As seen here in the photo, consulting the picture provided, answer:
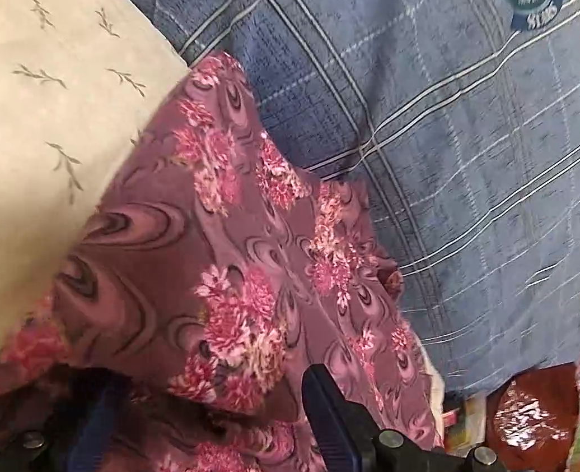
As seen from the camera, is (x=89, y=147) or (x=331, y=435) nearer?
(x=331, y=435)

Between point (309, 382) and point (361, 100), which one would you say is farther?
point (361, 100)

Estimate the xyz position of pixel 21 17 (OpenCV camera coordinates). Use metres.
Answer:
(-0.117, -0.114, 0.103)

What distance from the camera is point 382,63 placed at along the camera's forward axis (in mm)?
233

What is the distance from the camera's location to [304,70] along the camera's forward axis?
24.0 centimetres

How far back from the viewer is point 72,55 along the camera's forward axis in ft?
0.41

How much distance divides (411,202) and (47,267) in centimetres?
29.4

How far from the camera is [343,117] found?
10.37 inches

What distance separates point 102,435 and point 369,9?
280 millimetres

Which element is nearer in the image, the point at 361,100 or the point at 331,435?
the point at 331,435

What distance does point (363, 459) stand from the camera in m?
0.07

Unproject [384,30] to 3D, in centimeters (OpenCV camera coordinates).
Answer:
(7.7, -15.2, 21.7)

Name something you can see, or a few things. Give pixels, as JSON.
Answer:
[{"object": "shiny red-brown packet", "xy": [532, 412]}]

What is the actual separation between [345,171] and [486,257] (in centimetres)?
19.8

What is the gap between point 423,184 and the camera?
29.9cm

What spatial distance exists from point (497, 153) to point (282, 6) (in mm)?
219

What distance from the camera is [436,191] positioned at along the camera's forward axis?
0.30 m

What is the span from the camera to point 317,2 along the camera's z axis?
206 millimetres
